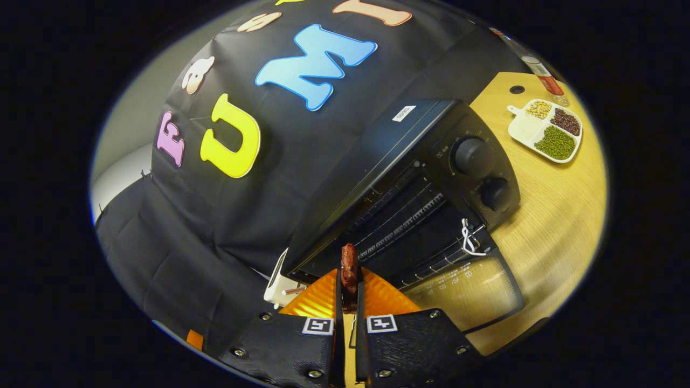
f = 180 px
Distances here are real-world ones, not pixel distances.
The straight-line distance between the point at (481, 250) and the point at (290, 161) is 0.531 meters.
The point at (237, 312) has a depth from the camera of 0.685 meters.
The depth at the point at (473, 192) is 0.130 meters.
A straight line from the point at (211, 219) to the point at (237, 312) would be 0.691 meters long.
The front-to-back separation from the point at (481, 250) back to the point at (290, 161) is 0.365 meters.
